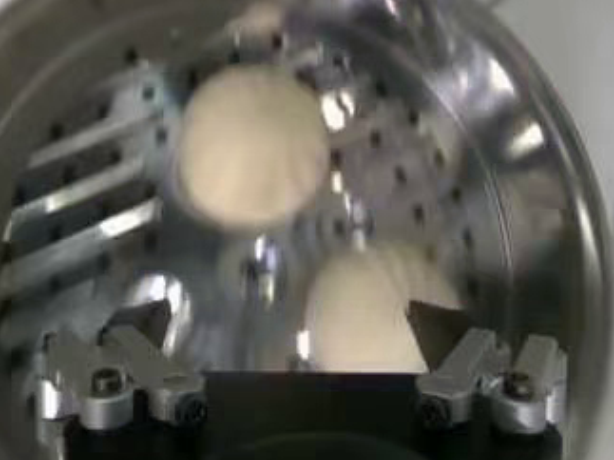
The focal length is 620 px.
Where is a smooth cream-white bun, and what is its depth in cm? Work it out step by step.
Pixel: (251, 139)
Endpoints: (253, 65), (253, 227)
Size in pixels = 227 - 65 = 162 px
Actual size ≈ 7.9 cm
Depth = focal length * actual size / size in pixels = 620 * 7.9 / 162 = 30.2 cm
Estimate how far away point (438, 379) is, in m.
0.16
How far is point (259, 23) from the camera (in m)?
0.33
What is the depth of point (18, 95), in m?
0.30
